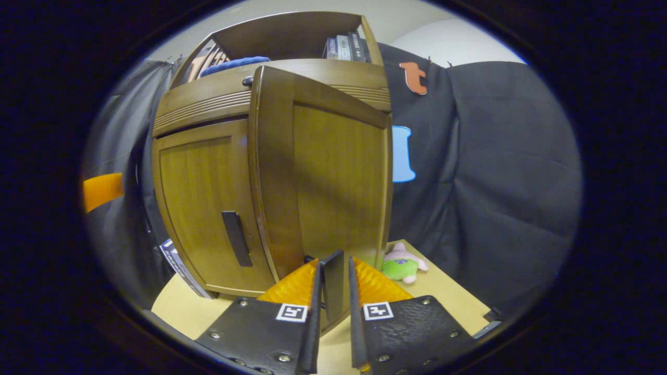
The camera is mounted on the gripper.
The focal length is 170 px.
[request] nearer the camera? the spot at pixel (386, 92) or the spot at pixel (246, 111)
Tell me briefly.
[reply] The spot at pixel (246, 111) is in front.
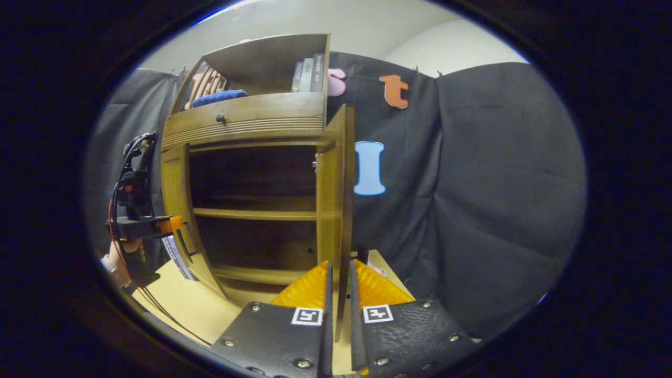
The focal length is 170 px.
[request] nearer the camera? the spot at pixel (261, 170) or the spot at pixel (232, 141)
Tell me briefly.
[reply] The spot at pixel (232, 141) is in front.
